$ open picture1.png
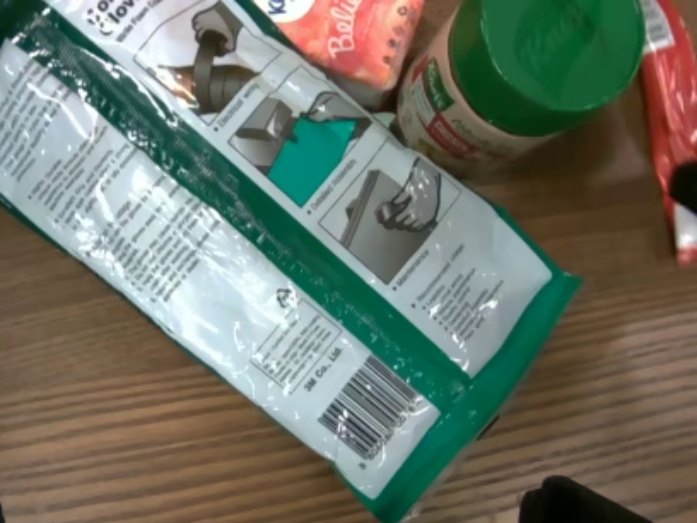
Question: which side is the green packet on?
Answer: left

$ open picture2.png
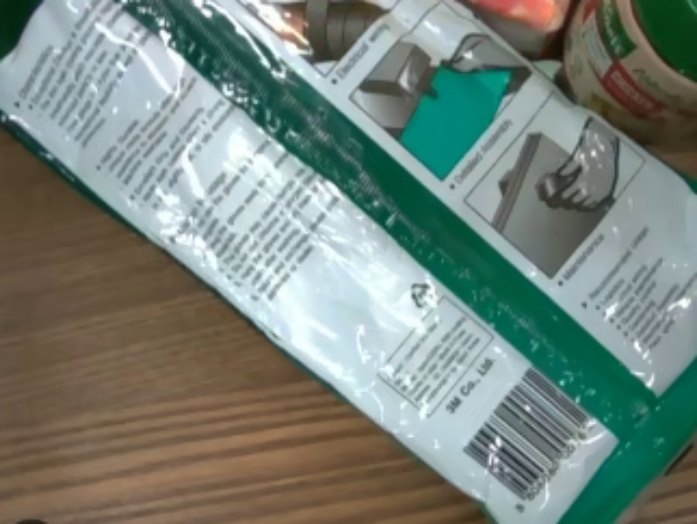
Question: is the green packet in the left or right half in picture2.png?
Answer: left

